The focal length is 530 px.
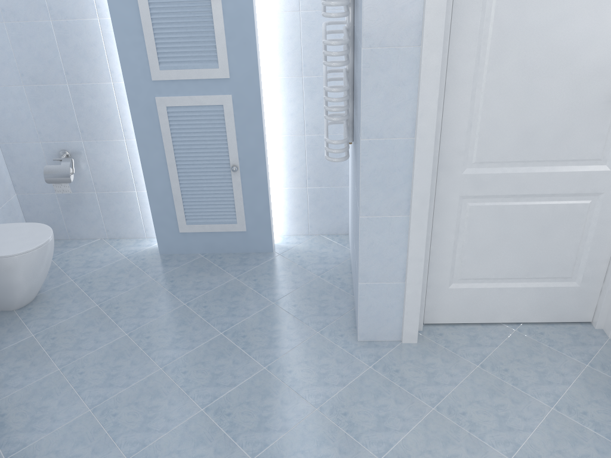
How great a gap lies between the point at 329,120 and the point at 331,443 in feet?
4.18

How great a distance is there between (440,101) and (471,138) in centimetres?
23

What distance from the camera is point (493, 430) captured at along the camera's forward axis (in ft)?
6.66

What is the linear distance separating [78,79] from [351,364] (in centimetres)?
212

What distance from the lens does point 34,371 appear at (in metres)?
2.41

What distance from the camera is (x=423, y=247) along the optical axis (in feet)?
7.26

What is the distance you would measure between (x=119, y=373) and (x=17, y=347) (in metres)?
0.59

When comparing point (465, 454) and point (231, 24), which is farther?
point (231, 24)

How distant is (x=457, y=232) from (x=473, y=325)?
0.53 metres

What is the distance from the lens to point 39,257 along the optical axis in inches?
105

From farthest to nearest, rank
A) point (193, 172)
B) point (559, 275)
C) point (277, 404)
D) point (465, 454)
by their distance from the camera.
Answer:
point (193, 172), point (559, 275), point (277, 404), point (465, 454)

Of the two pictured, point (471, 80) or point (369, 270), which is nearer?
point (471, 80)

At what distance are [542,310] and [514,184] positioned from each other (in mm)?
707

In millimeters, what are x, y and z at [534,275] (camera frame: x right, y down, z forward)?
(1051, 215, 2423)

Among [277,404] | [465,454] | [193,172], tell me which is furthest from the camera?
[193,172]

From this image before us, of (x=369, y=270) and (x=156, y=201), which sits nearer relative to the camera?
(x=369, y=270)

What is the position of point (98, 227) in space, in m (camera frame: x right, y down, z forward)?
(-1.33, -0.01, 3.39)

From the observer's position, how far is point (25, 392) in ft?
7.53

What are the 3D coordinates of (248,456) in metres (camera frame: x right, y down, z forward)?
(-0.21, 0.85, 1.97)

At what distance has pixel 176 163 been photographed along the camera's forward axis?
2.94 metres

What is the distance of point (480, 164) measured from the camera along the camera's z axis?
2.17m

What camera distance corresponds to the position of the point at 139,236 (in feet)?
11.2

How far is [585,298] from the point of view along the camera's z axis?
2.47 metres
